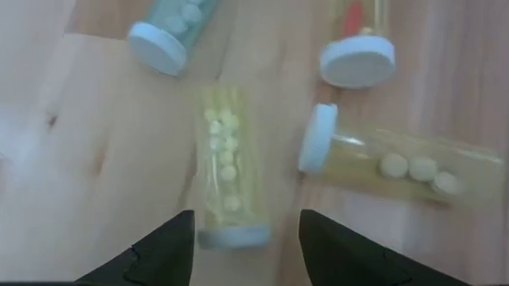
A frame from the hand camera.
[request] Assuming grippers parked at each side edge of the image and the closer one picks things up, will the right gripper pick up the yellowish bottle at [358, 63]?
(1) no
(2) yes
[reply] 2
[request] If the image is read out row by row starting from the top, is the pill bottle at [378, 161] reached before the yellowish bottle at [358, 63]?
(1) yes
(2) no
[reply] 2
